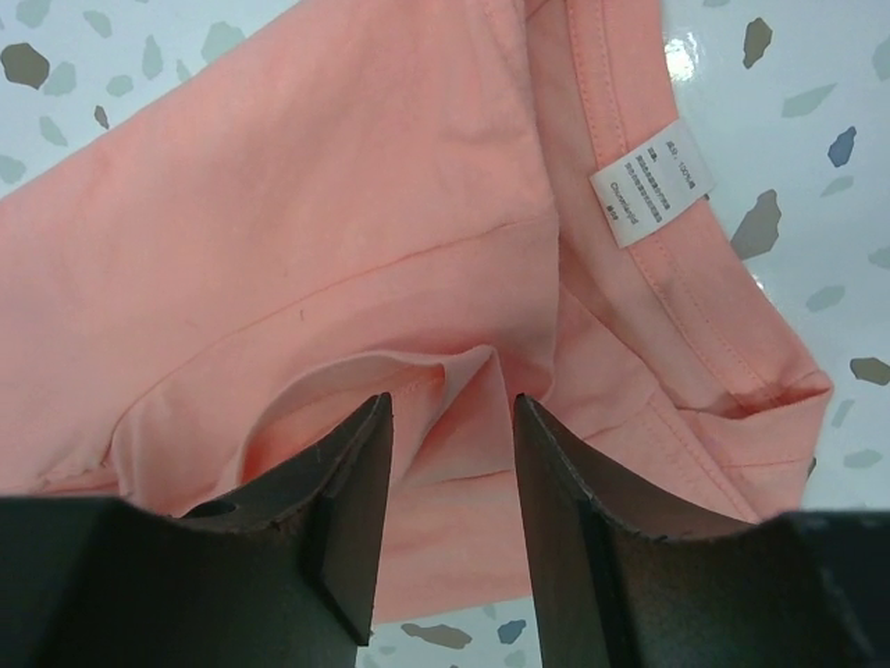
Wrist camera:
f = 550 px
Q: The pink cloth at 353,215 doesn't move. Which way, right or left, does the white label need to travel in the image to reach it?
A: left
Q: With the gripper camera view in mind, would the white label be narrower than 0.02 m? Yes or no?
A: No.
